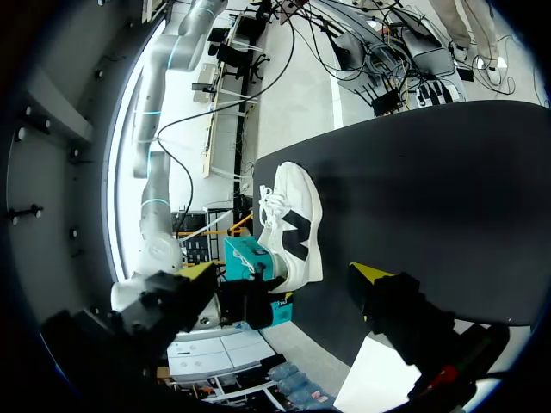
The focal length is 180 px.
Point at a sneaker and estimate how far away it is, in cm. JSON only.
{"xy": [291, 206], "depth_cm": 37.1}
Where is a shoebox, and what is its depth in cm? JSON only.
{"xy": [245, 255], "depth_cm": 63.8}
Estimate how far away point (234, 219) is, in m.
3.455
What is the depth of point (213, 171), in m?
3.244
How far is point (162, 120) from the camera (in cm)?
264.3
